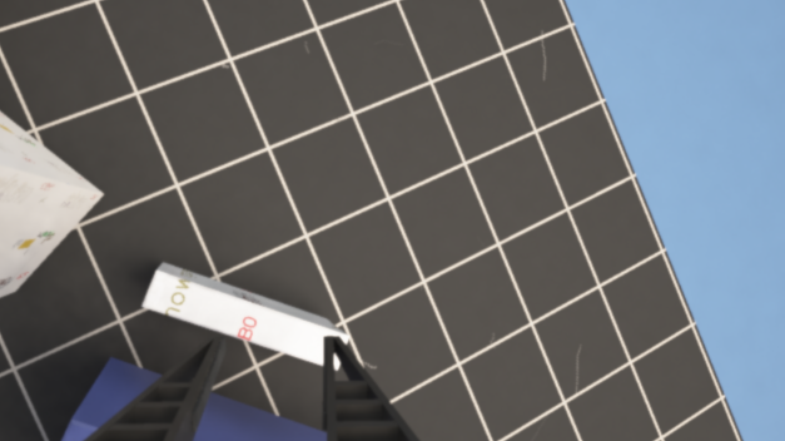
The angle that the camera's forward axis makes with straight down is 19°.
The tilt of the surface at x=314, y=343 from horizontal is 0°.
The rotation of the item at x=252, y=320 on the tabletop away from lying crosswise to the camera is 20°.
